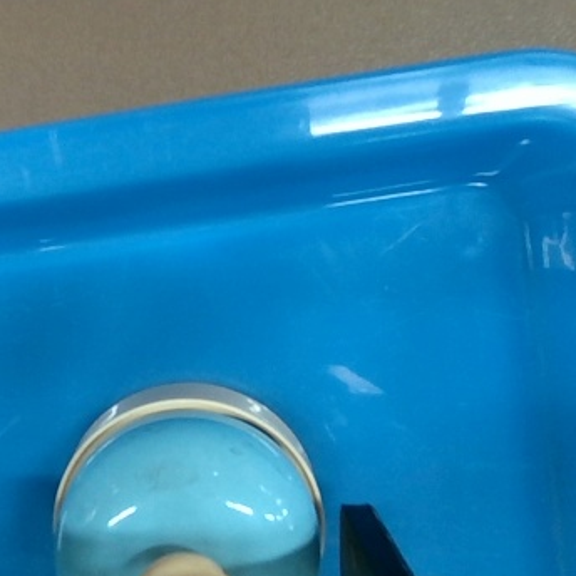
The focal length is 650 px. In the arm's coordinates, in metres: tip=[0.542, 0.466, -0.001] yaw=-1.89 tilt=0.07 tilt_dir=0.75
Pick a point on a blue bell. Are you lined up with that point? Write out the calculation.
Blue bell: pixel (191, 521)
Spot straight below the gripper: (148, 518)
Offset right in the picture ≈ 0.012 m
Offset up in the picture ≈ 0.015 m
Picture right, in the arm's axes = (cos(yaw), sin(yaw)) = (cos(-1.89), sin(-1.89)) = (-0.314, -0.949)
Picture up, in the arm's axes = (-sin(yaw), cos(yaw)) = (0.949, -0.314)
Move = offset right * picture right + offset up * picture up = 0.012 * (-0.314, -0.949) + 0.015 * (0.949, -0.314) = (0.010, -0.016) m
New position = tip + move = (0.542, 0.466) + (0.010, -0.016) = (0.552, 0.450) m
Length of the move = sqrt(0.010^2 + (-0.016)^2) = 0.019 m
Lined up (within 0.02 m)? 0.019 < 0.02, so yes
